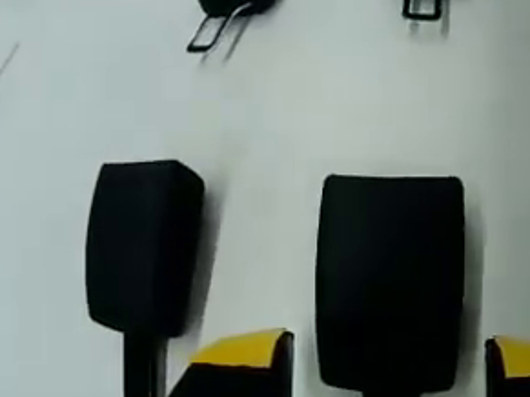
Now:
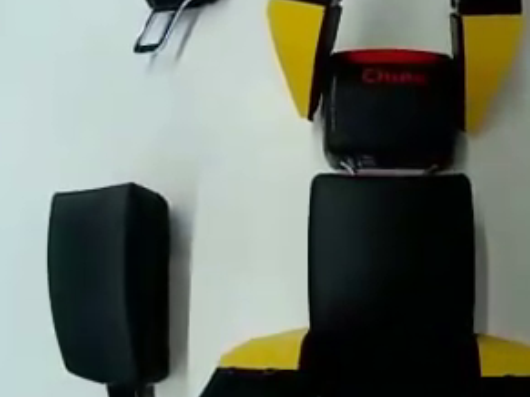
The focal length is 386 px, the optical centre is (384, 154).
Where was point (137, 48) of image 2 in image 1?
[190, 47]
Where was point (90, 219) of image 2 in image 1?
[133, 189]
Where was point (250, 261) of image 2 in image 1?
[272, 241]
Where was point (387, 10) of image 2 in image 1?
[418, 29]
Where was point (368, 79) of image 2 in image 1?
moved
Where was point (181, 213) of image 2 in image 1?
[215, 194]
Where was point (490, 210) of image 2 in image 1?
[496, 214]
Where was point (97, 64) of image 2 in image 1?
[151, 59]
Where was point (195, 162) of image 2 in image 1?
[233, 152]
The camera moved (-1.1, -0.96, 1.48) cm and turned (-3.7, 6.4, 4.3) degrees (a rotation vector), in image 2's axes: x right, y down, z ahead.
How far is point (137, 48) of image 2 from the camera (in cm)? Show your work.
Match in image 1: (190, 47)
Lens distortion: too large to triangulate
Depth by eye ≈ 17.2 cm
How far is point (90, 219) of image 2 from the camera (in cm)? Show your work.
Match in image 1: (133, 189)
Lens distortion: too large to triangulate
Depth by eye ≈ 11.1 cm
